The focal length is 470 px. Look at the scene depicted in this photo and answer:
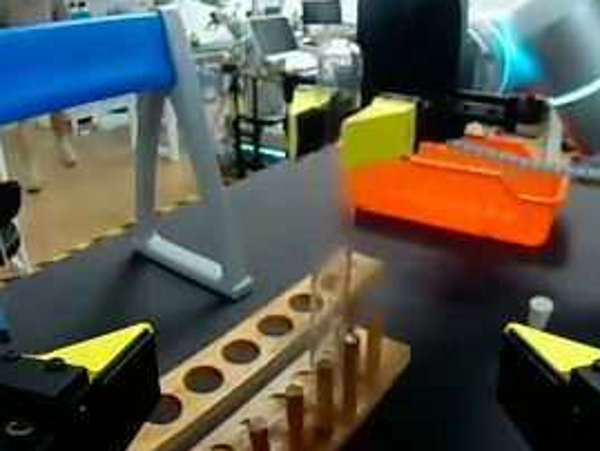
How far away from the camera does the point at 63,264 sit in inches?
20.10

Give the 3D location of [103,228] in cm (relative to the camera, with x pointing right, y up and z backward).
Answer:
(-103.5, -4.1, -236.3)

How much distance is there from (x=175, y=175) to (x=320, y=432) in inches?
113.19

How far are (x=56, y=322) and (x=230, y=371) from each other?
0.849ft

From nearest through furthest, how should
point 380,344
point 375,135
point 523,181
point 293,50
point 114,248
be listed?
point 375,135 < point 380,344 < point 114,248 < point 523,181 < point 293,50

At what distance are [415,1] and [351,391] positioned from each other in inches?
9.93

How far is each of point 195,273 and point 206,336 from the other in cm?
9.0

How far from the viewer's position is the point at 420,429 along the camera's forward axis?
30.4cm

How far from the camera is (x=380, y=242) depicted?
1.821 ft

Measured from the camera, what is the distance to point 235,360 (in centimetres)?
26.7

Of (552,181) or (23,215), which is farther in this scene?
(23,215)

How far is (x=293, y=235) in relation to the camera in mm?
576

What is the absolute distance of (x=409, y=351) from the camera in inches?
14.28

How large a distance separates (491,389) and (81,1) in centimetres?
499.4

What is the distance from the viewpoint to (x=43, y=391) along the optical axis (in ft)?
0.262

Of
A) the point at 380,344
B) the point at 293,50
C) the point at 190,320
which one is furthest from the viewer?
the point at 293,50

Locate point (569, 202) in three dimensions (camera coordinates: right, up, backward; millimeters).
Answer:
(400, 24, -626)

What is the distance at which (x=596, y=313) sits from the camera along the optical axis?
393mm

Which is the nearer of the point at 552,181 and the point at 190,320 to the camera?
the point at 190,320

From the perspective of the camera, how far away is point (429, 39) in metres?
0.264

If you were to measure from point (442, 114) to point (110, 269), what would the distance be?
40.7 centimetres

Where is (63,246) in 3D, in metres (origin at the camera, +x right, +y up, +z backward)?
(-1.181, -0.137, -2.172)
